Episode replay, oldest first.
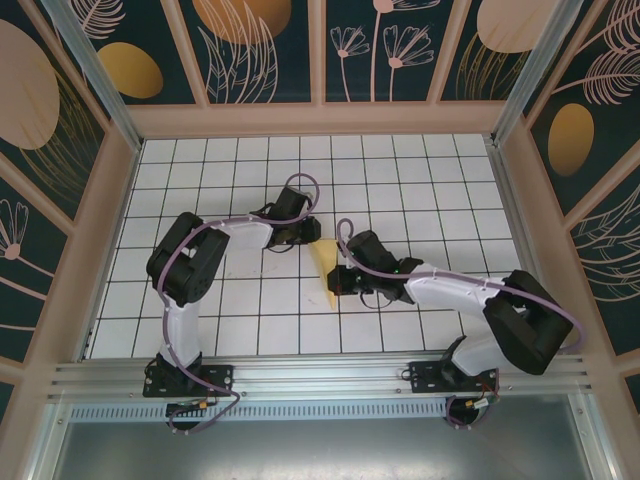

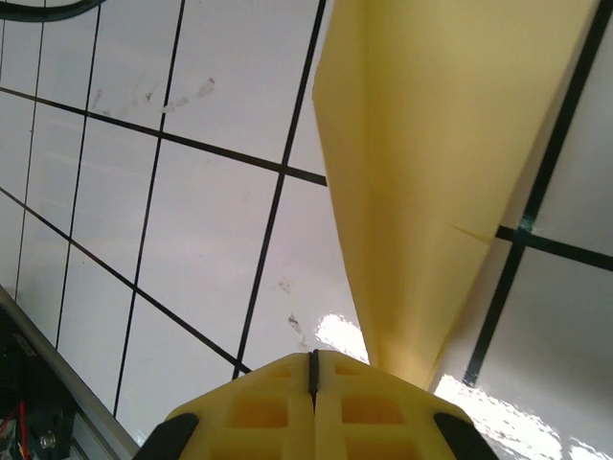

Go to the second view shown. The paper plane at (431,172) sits 0.132m from the camera.
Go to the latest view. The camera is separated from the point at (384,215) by 0.144m.
